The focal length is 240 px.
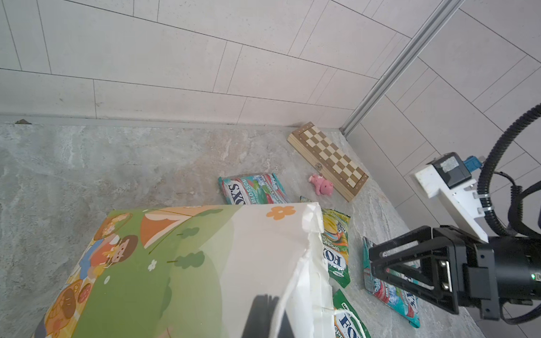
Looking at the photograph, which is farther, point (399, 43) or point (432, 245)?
point (399, 43)

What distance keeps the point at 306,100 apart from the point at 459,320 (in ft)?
2.156

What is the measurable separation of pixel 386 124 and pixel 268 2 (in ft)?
1.862

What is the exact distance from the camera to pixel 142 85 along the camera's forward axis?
49.4 cm

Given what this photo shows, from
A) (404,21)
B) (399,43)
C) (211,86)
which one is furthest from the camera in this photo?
(399,43)

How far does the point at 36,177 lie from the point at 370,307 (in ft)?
2.096

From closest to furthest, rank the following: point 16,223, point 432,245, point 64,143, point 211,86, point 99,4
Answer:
point 432,245 → point 16,223 → point 99,4 → point 64,143 → point 211,86

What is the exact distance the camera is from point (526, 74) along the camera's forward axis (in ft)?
1.899

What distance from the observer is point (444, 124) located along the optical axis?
0.710 m

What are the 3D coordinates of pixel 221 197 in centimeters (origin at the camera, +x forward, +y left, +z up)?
(49.6, 10.2, -5.5)

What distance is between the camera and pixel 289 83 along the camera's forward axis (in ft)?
2.182

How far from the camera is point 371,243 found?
1.919 feet

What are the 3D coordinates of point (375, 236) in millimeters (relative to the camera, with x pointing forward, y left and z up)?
(637, -272, -165)

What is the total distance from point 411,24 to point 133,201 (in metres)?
0.814

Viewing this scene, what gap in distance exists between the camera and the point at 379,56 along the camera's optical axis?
2.416 ft

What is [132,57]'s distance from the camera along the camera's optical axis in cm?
44.6

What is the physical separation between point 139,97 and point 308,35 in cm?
40.7

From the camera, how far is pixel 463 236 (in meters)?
0.272

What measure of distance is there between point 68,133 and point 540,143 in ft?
3.267

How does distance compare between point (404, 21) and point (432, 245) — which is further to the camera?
point (404, 21)

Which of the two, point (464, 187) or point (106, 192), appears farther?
point (106, 192)

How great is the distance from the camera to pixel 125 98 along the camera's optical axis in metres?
0.497

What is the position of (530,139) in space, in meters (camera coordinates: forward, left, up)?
(0.582, -0.605, 0.066)
